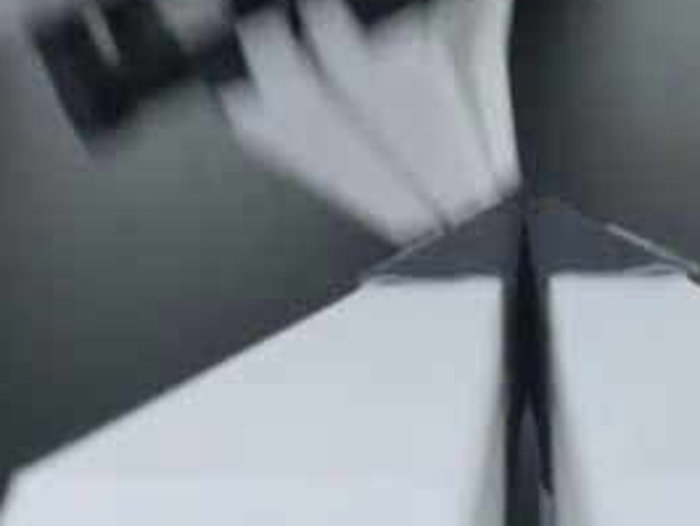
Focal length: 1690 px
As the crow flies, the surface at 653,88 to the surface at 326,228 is 13.2 cm.
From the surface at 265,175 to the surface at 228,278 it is 5.0 cm.
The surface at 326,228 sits 52.8 cm from the camera.
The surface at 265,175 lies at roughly 54.8 cm from the camera.
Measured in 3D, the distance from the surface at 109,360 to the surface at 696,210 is 18.6 cm.
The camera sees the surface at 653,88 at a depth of 57.8 cm.
